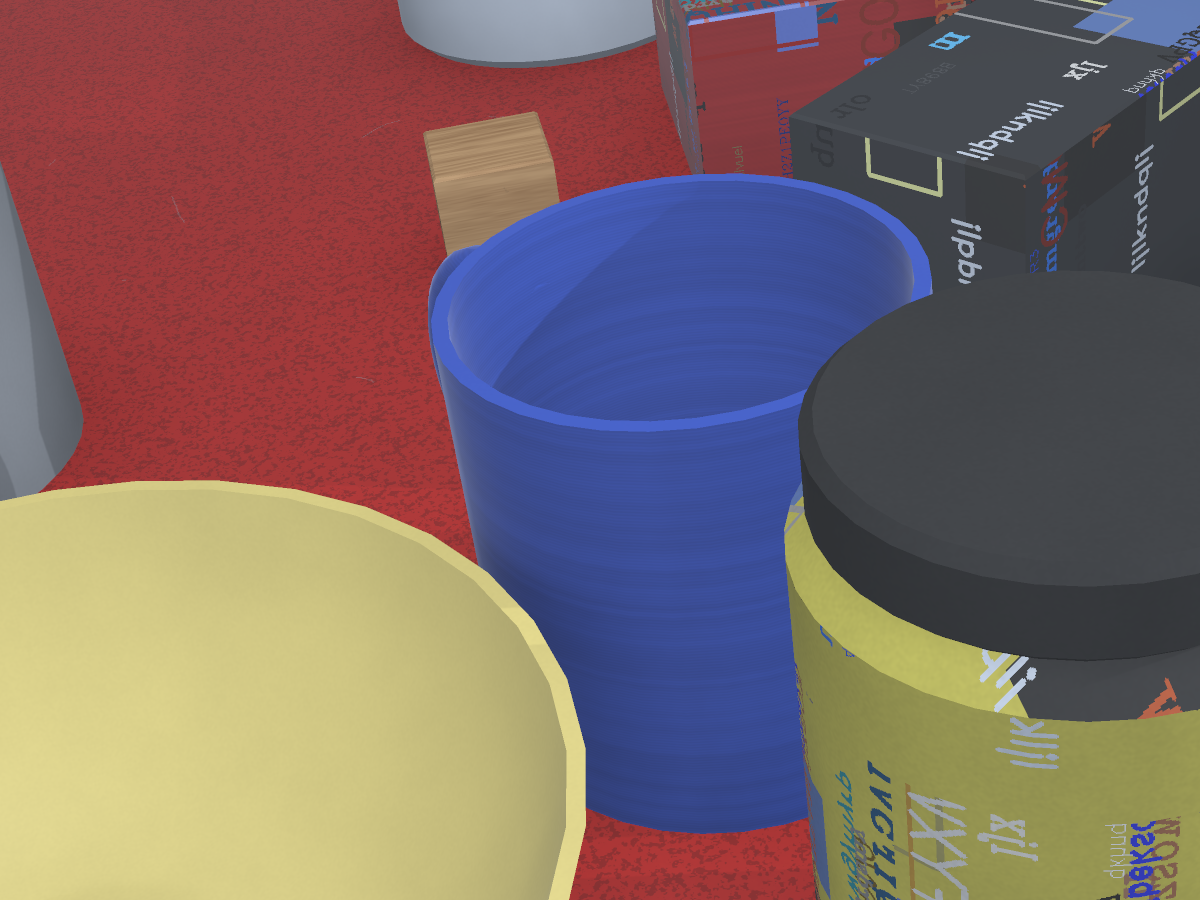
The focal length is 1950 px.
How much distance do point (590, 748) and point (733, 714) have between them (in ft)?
0.10

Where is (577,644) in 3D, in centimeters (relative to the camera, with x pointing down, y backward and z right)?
(3.5, -34.8, -0.4)

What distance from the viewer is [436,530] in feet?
1.49

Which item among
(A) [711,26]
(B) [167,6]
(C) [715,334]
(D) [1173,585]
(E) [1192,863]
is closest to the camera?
(D) [1173,585]

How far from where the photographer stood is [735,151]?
0.55 m

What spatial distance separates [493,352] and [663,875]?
0.10 m

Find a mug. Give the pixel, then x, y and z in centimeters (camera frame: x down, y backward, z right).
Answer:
[663,502], at (0.9, -32.2, 1.0)

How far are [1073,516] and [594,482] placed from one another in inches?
4.29

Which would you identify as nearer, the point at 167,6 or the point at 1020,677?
the point at 1020,677

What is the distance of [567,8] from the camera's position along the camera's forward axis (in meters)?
0.65

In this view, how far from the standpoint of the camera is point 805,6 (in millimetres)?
527

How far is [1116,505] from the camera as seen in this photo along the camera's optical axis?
231mm

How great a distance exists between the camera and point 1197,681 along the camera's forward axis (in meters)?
0.23

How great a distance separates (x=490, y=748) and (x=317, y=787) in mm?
46

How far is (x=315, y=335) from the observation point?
0.54m

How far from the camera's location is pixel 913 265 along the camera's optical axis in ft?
1.14

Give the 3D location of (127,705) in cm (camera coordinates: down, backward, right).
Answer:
(5.0, -38.5, -9.3)

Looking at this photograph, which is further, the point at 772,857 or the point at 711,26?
the point at 711,26
